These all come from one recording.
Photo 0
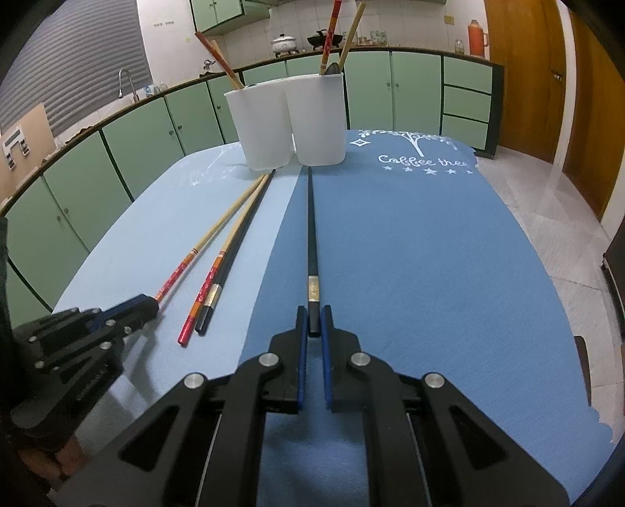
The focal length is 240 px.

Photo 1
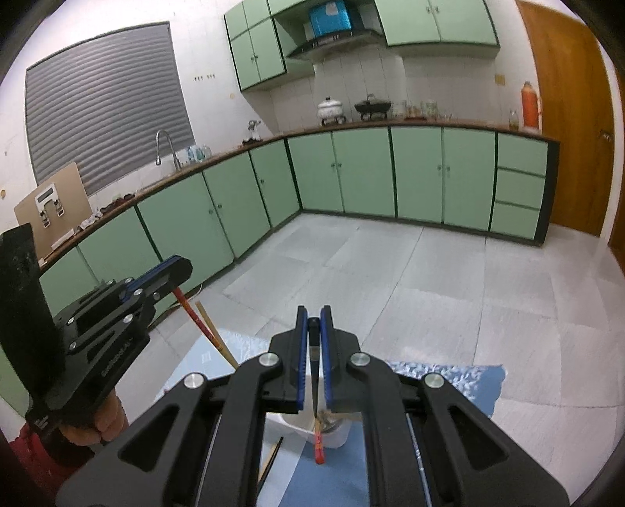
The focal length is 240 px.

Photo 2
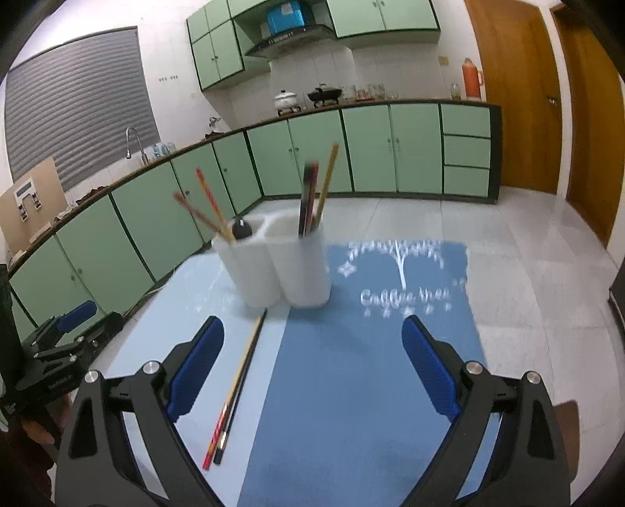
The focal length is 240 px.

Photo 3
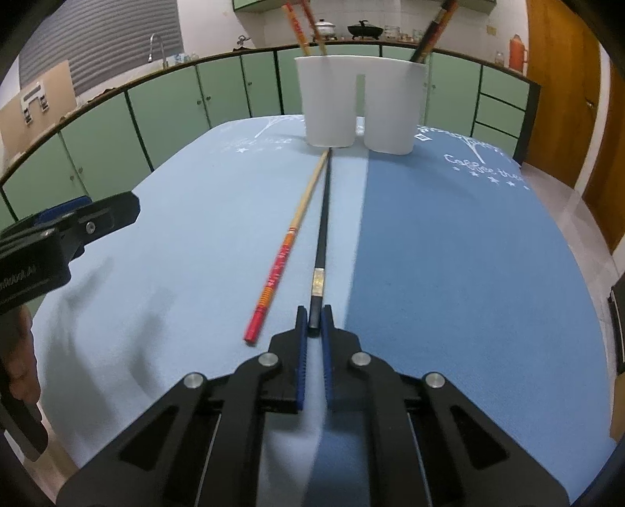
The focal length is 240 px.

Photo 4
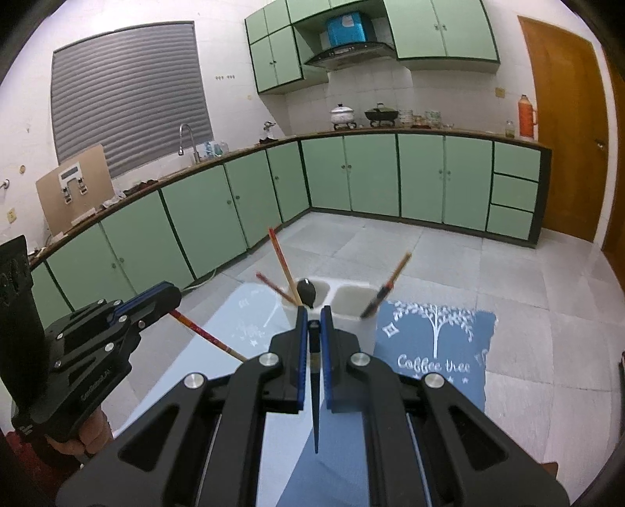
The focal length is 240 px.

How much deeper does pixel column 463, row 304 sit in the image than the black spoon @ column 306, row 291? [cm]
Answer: Roughly 64.6 cm.
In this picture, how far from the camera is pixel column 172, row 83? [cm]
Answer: Pixel column 172, row 83 sits about 139.9 cm away.
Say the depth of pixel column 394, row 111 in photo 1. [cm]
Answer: It's 139.5 cm away.
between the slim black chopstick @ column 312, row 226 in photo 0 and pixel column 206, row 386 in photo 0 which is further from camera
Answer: The more distant is the slim black chopstick @ column 312, row 226 in photo 0.
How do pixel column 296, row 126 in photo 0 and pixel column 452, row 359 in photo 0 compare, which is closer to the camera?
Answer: I'd say pixel column 452, row 359 in photo 0.
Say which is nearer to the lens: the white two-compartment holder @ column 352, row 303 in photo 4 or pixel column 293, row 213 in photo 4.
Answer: the white two-compartment holder @ column 352, row 303 in photo 4
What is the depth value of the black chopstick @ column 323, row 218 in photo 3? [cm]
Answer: About 18.1 cm.
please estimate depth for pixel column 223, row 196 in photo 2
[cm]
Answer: 183.1 cm.
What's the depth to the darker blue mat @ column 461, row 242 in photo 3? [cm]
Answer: I'd estimate 16.0 cm.
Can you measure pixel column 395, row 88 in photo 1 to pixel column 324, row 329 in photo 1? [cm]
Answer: Approximately 218.4 cm.
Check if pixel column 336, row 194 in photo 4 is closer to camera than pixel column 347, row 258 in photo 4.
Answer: No.
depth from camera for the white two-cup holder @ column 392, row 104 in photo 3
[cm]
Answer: I'd estimate 22.0 cm.
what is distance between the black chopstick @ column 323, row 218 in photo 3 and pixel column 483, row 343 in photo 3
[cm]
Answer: Close to 14.2 cm.
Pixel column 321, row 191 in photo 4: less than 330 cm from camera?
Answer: Yes.
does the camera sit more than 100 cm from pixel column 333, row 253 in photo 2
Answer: No.
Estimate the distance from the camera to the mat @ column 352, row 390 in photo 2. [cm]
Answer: About 22.5 cm.
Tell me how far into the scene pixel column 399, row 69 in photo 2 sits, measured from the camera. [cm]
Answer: Pixel column 399, row 69 in photo 2 sits about 152.3 cm away.
